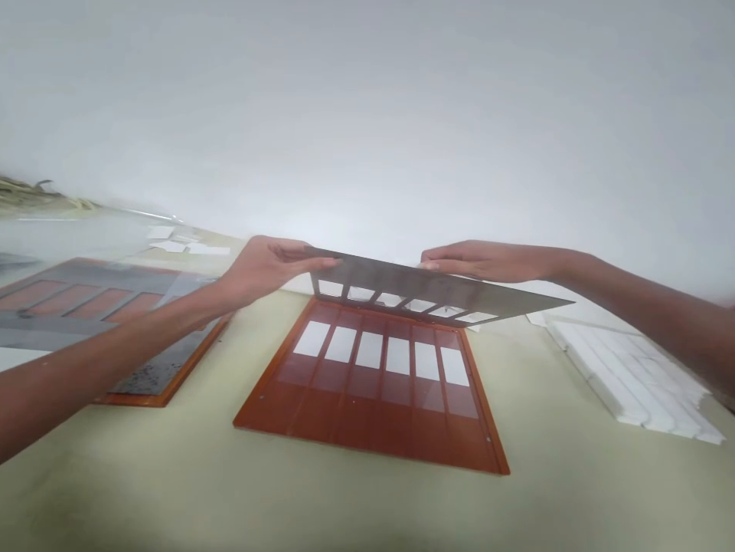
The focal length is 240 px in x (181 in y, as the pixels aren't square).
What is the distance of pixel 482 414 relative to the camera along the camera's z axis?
0.32m

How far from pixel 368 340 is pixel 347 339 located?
3.4 cm

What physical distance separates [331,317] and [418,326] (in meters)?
0.16

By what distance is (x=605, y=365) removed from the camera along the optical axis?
452 mm

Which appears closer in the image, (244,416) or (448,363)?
(244,416)

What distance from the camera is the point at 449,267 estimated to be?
24.2 centimetres

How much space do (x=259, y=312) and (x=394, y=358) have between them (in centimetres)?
25.0

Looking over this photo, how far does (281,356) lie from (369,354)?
0.13 metres

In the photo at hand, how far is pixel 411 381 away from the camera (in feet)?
1.14

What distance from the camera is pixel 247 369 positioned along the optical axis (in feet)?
1.03

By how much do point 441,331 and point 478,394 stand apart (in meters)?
0.14

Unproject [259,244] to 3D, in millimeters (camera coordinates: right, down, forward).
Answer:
(-110, -42, 244)

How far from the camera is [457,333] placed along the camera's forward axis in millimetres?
457

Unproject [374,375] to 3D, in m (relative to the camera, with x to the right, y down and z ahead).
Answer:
(0.010, 0.185, 0.342)

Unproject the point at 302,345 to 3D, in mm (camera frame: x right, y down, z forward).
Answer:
(-97, 138, 361)

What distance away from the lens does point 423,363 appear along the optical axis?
0.38 meters

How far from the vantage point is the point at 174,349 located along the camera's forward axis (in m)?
0.32

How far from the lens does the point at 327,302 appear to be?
1.492 feet

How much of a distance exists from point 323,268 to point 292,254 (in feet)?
0.17
